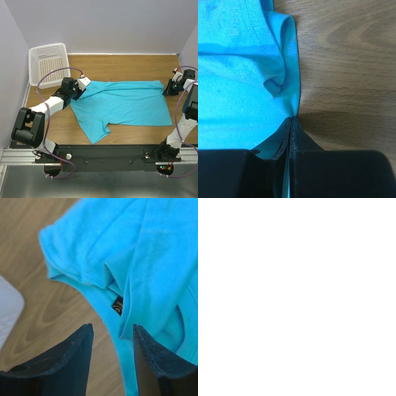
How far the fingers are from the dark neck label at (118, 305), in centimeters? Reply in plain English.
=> 5.8 cm.
